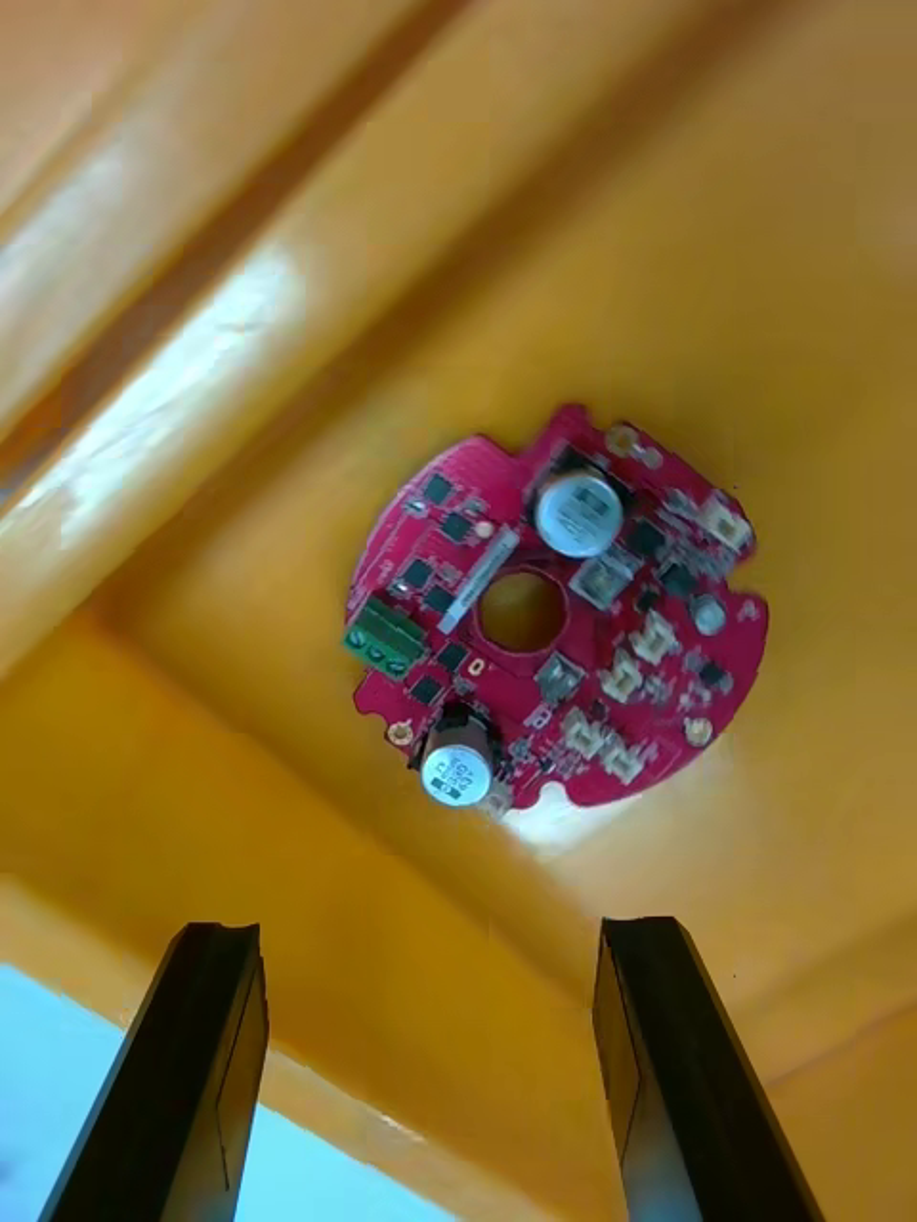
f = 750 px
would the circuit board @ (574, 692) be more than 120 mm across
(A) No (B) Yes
A
